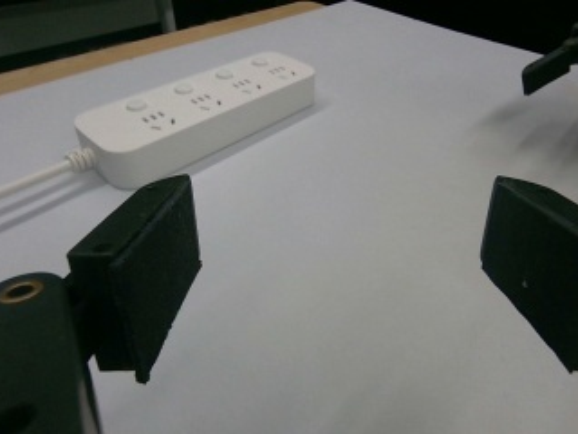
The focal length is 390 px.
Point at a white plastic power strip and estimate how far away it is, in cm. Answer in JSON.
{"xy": [156, 131], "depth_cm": 27.0}
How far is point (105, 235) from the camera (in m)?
0.075
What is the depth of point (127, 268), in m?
0.071
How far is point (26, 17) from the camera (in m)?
1.505
